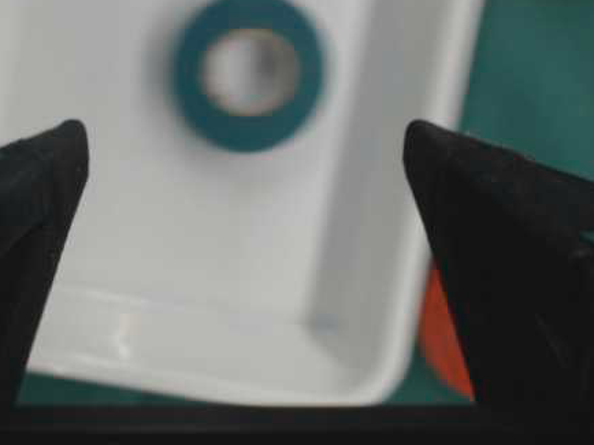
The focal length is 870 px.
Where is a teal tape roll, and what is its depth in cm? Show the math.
Pixel: (257, 14)
Edge pixels: (193, 126), (303, 16)
Apparent size = sqrt((303 - 193)^2 + (126 - 16)^2) = 156 px
Real size ≈ 6.8 cm
Depth = focal length * real size / apparent size = 870 * 6.8 / 156 = 37.9 cm
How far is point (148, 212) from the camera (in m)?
0.404
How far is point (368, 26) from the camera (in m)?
0.399
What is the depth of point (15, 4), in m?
0.404
